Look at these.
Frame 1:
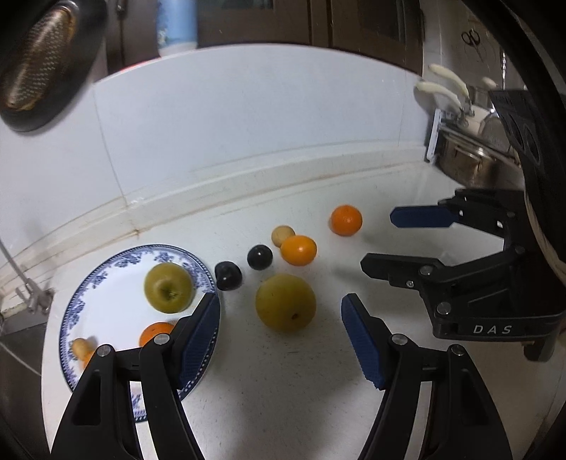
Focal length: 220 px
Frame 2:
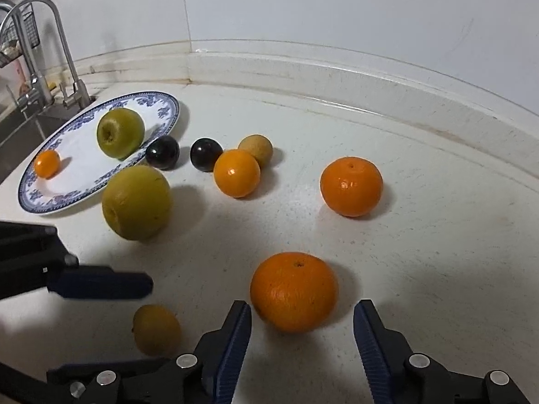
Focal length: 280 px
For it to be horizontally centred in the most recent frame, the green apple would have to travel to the right.
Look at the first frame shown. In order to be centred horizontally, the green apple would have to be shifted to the right.
